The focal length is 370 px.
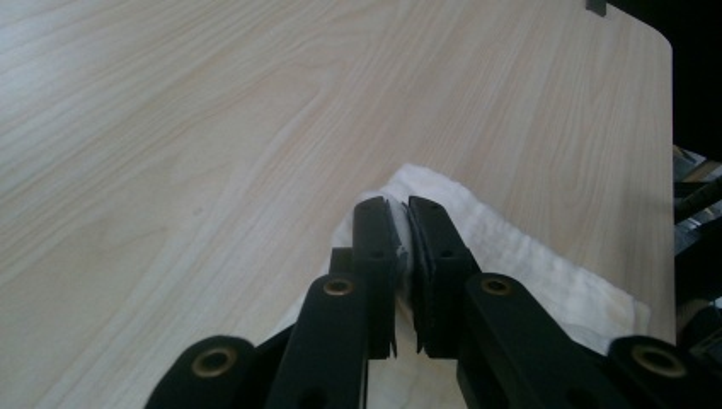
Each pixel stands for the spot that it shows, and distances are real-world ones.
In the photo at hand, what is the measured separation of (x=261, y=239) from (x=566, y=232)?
16.6 cm

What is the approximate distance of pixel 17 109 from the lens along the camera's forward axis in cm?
16.3

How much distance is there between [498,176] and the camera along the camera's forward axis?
0.216 meters

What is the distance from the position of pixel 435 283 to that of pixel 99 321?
12.7 cm

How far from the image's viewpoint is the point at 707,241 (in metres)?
0.386

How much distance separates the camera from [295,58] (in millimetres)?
223

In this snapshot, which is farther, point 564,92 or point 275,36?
point 564,92

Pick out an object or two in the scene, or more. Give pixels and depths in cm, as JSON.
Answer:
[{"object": "towel", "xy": [518, 251], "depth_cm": 18.5}]

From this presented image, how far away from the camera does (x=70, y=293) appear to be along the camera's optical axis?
134 mm

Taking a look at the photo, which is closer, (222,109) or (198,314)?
(198,314)

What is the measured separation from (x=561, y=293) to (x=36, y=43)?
11.29 inches

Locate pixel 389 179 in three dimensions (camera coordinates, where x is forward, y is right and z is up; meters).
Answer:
(0.195, 0.015, 0.013)

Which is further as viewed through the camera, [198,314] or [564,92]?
[564,92]

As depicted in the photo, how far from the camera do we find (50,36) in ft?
0.611

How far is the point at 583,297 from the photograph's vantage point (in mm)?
180

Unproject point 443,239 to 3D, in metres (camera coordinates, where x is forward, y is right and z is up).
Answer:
(0.078, 0.017, -0.007)

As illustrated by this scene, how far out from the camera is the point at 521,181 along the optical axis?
220 mm

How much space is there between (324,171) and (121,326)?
0.107 meters
